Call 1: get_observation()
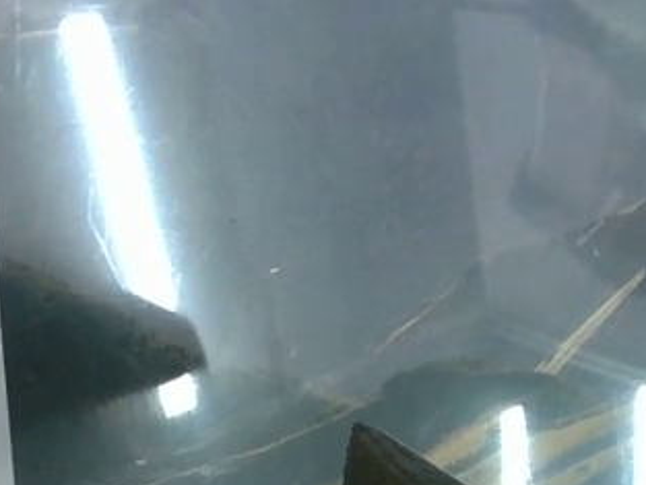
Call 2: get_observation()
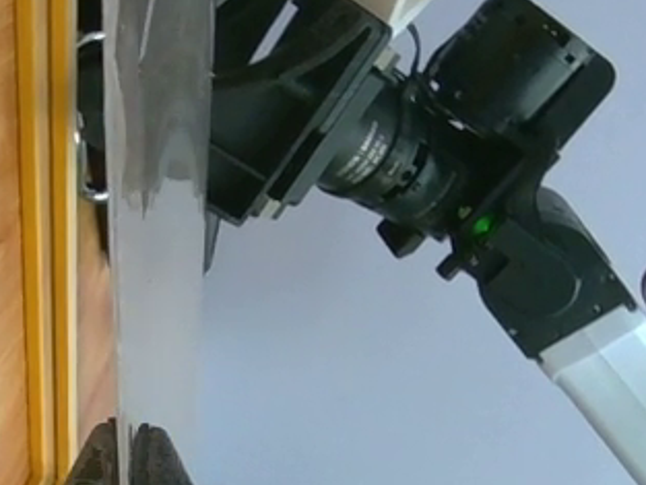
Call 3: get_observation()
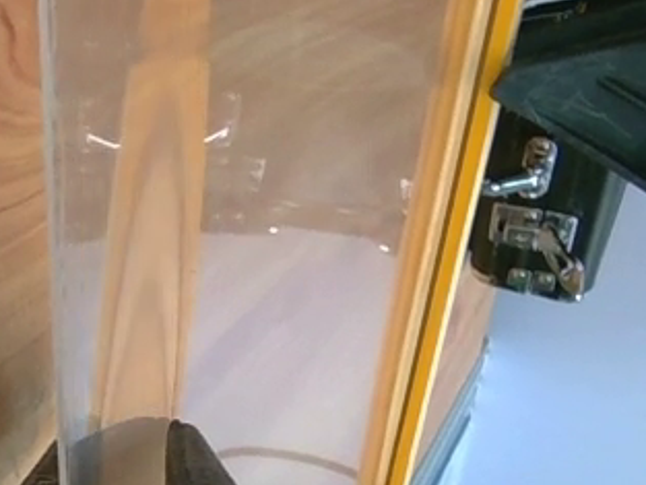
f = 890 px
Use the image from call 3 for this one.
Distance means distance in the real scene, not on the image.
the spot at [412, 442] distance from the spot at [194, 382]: 24.0 centimeters
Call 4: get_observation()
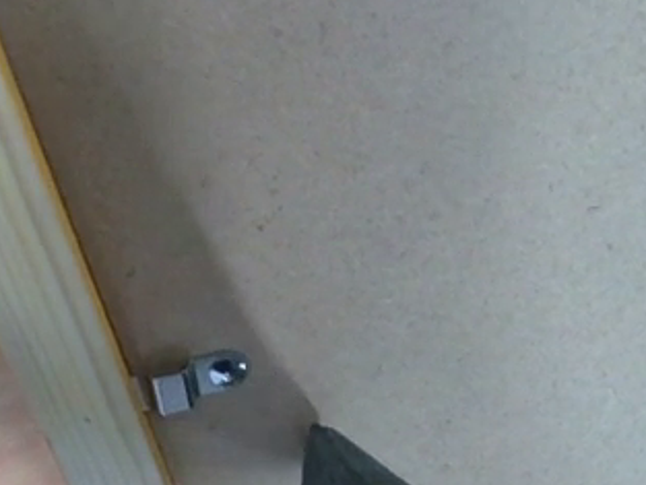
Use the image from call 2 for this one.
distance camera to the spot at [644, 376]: 48.5 centimeters
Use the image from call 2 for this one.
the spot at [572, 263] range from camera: 46.7 centimeters
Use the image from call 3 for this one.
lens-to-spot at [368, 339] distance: 36.3 centimeters
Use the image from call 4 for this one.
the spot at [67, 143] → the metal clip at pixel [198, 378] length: 4.4 centimeters
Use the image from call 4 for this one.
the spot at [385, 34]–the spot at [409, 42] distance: 0.4 centimeters
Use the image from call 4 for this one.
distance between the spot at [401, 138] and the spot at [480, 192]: 1.6 centimeters
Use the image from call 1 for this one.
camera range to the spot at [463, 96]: 18.8 centimeters
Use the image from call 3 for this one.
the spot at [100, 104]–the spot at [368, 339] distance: 23.5 centimeters
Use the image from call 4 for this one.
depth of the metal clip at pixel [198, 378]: 14.1 centimeters
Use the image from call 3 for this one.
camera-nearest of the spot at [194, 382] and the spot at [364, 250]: The spot at [194, 382]
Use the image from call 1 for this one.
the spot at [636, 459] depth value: 25.5 centimeters
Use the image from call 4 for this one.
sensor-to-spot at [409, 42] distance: 12.4 centimeters
